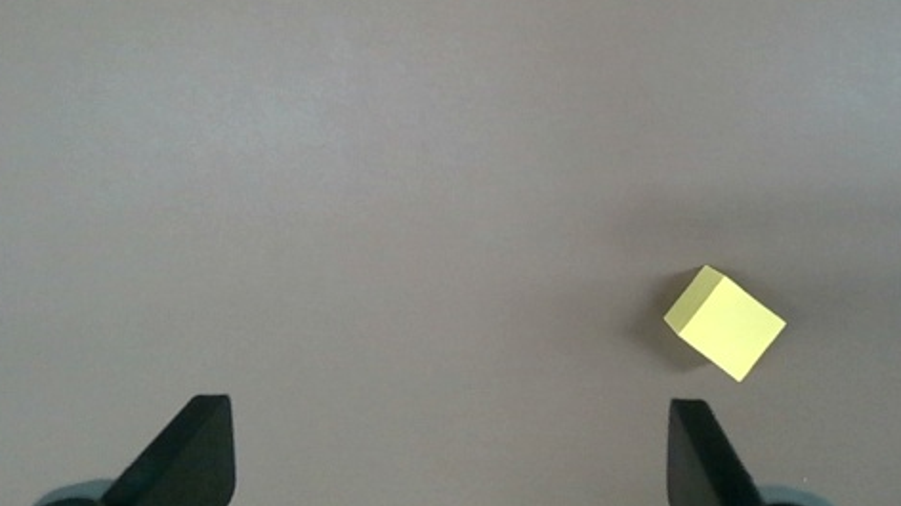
[request] Wider than 10 centimeters? I mean the yellow block.
1: No
2: Yes
[reply] 1: No
